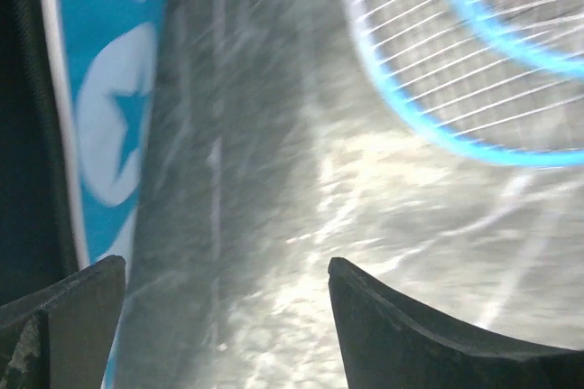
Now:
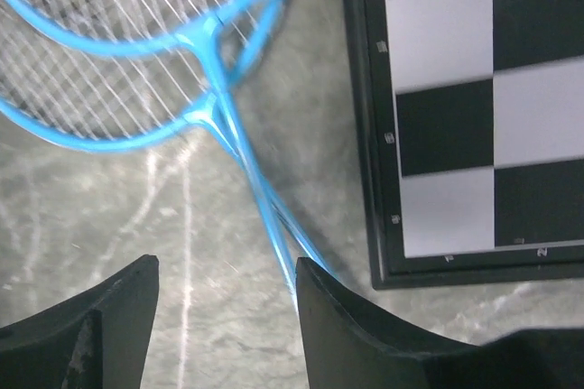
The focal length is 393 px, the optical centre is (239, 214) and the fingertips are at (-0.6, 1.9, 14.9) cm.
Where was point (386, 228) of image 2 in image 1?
out of view
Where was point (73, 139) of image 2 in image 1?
[440, 134]
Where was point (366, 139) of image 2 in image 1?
out of view
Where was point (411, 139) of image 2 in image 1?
out of view
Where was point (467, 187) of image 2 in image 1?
out of view
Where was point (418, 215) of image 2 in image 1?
out of view
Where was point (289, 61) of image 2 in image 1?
out of view
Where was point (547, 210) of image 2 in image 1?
out of view
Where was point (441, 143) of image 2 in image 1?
out of view
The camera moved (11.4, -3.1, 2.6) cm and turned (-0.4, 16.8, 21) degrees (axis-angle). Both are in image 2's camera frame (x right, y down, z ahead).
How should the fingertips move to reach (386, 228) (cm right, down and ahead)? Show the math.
Match in image 1: out of view, so can't triangulate
Estimated depth: about 17.4 cm
Right of the camera = (x - centre x) * depth / focal length = (386 - 239) * 17.4 / 393 = 6.5 cm
Down from the camera = (y - centre y) * depth / focal length = (228 - 214) * 17.4 / 393 = 0.6 cm
Offset = (right, down, depth) - fingertips = (6.5, 0.6, 17.4) - (-0.6, 1.9, 14.9) = (7.1, -1.3, 2.5) cm
Would closing now pinch that exact spot? no
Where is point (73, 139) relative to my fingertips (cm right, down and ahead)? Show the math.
Match in image 1: (440, 134)
Lens distortion: small
Corrected for the turn = (440, 134) rotated by (0.4, -16.8, -21) degrees = (275, 97)
Parallax in x = 275 - 73 = 202 px
Pixels from centre = 275 - 239 = 36 px
Depth = (focal length * move right - pixels from centre * move ahead) / parallax = (393 * 11.4 - 36 * 2.6) / 202 = (4480.2 - 93.6) / 202 = 4386.6 / 202 = 21.7 cm
Right of the camera = (x - centre x) * depth / focal length = (73 - 239) * 21.7 / 393 = -9.2 cm
Down from the camera = (y - centre y) * depth / focal length = (139 - 214) * 21.7 / 393 = -4.1 cm
Offset = (right, down, depth) - fingertips = (-9.2, -4.1, 21.7) - (-0.6, 1.9, 14.9) = (-8.6, -6.0, 6.8) cm
Would closing now pinch that exact spot? no
